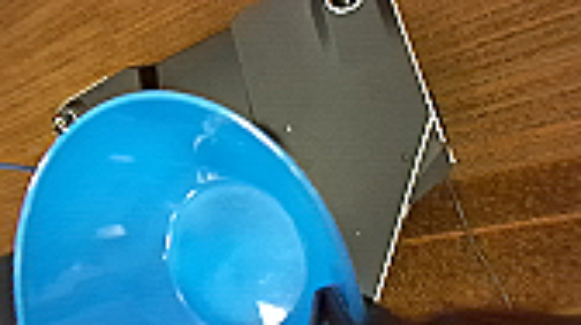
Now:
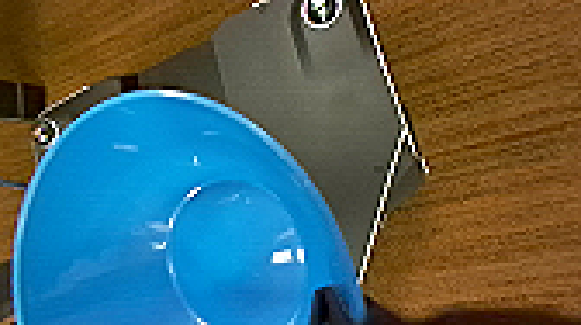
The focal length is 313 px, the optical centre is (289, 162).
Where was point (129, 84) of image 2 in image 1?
[147, 75]
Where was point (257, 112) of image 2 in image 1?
[279, 99]
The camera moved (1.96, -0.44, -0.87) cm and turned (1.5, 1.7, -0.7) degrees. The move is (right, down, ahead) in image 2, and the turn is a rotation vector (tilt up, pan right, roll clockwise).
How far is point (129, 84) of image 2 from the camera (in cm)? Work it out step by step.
Same point in image 1: (147, 75)
Lens distortion: small
With the camera's turn undone = (147, 75) rotated by (-1.5, -1.7, 0.7) degrees = (138, 81)
Shift in x = 138 - 129 = 9 px, too small to triangulate
Depth ≈ 60.7 cm
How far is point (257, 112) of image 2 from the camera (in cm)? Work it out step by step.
Same point in image 1: (279, 99)
Lens distortion: small
With the camera's turn undone = (279, 99) rotated by (-1.5, -1.7, 0.7) degrees = (270, 107)
Shift in x = 270 - 257 = 13 px
Pixels from centre = 270 - 289 = -19 px
Depth = (focal length · move right - pixels from centre · move ahead) / shift = (313 · 1.96 - (-19) · (-0.87)) / 13 = (613.48 - 16.53) / 13 = 596.95 / 13 = 45.9 cm
